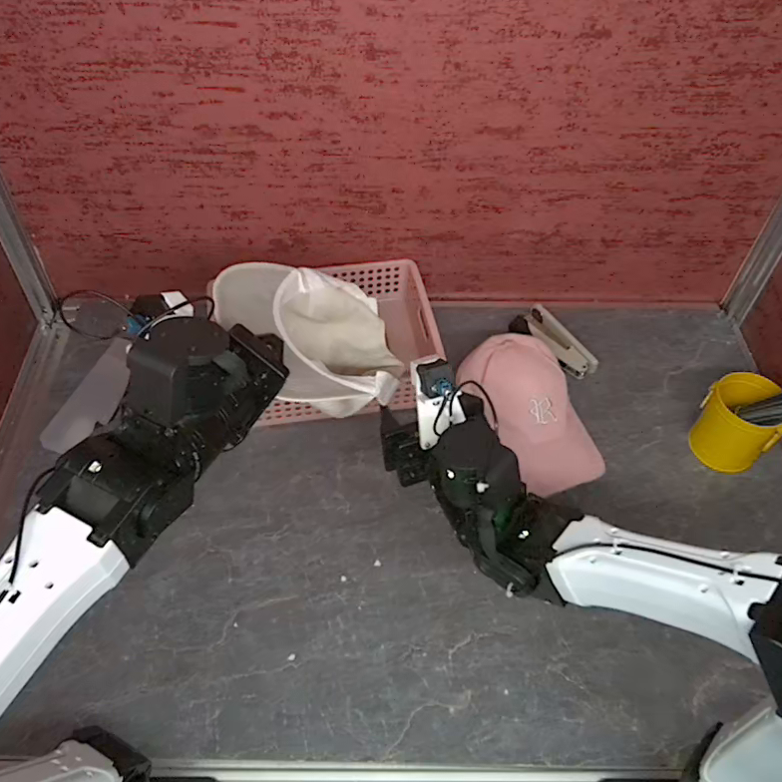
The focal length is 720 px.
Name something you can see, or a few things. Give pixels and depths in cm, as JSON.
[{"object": "yellow pencil cup", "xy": [722, 440], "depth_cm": 97.1}]
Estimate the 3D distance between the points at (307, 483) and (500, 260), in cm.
49.7
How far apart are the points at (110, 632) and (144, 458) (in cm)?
45.6
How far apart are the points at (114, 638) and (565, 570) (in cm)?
56.8
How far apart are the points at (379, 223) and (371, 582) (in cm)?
54.7
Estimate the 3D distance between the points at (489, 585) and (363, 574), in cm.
16.1
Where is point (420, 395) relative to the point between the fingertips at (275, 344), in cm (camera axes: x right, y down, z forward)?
14.5, 5.1, 0.2
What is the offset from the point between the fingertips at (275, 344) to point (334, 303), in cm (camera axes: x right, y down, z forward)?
5.4, -5.4, 14.0
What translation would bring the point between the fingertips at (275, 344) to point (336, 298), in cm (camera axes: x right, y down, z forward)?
5.6, -6.0, 14.0
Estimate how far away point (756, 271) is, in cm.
118.8
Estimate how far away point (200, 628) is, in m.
0.88
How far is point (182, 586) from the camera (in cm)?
91.6
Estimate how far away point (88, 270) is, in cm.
123.1
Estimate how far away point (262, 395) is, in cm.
63.3
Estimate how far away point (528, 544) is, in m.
0.65
